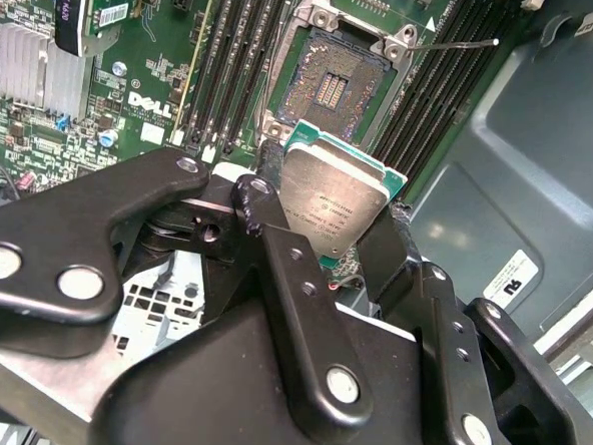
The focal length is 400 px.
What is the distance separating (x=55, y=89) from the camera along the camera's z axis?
0.743 ft

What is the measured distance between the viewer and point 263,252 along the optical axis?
3.44 inches

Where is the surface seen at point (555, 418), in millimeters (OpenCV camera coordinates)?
(59, 44, 89)

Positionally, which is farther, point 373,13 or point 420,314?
point 373,13

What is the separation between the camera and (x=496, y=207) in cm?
21.1

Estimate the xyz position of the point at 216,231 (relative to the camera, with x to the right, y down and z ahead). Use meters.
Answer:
(-0.022, 0.002, 0.111)

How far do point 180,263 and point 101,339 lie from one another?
270 millimetres

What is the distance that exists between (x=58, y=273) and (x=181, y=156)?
5.3cm

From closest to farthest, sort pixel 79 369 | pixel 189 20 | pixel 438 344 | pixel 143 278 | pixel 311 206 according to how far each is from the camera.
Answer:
pixel 79 369
pixel 438 344
pixel 311 206
pixel 189 20
pixel 143 278

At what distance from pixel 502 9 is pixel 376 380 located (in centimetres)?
23.2

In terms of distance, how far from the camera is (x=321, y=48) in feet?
0.74

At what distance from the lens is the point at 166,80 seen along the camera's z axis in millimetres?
235

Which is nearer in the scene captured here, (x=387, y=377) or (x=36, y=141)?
(x=387, y=377)

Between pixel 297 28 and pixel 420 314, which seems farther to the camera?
pixel 297 28

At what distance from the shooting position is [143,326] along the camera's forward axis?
0.30 m

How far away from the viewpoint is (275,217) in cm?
10.1

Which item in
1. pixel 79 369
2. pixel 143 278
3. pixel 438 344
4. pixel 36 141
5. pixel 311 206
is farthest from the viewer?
pixel 143 278

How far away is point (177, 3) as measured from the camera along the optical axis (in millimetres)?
204

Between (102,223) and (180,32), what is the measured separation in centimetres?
18.3

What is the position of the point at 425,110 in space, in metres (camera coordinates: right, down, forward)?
(0.082, -0.071, 0.248)

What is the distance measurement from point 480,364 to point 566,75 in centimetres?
17.9

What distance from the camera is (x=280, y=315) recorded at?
7.4 centimetres

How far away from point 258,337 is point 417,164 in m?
0.22
